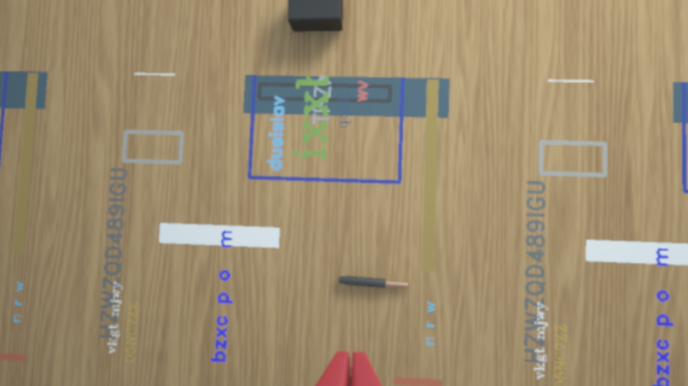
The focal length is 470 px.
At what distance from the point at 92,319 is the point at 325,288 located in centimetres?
19.2

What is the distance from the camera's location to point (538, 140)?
362 mm

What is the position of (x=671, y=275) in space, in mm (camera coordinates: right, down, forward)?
(247, 62, 348)

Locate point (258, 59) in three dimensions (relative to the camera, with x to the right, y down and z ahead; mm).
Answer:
(-70, -110, 386)

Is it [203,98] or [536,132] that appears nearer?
[536,132]

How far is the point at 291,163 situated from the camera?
37.8cm

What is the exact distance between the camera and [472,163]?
36.6 centimetres

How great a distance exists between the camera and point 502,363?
0.355m

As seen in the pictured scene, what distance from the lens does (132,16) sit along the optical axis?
1.305ft

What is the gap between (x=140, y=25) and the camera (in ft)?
1.301

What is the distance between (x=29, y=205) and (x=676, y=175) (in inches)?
20.40

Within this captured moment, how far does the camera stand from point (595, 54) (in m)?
0.363

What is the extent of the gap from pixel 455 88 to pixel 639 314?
221 millimetres

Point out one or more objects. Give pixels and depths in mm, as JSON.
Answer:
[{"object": "plug", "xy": [369, 281], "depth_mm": 360}, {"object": "block", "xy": [315, 9], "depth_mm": 359}]

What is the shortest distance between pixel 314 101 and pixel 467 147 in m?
0.128

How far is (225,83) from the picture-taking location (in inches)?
15.24
